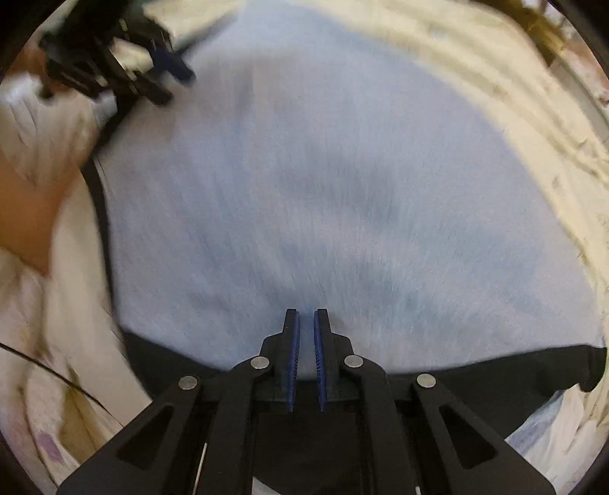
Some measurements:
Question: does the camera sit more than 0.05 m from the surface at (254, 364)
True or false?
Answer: true

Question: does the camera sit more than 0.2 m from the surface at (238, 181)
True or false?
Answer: false

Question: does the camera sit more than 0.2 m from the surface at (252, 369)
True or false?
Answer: false

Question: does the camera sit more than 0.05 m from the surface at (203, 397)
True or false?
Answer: true

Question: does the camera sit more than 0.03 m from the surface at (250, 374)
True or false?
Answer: true

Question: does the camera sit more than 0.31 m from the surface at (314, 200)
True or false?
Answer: false

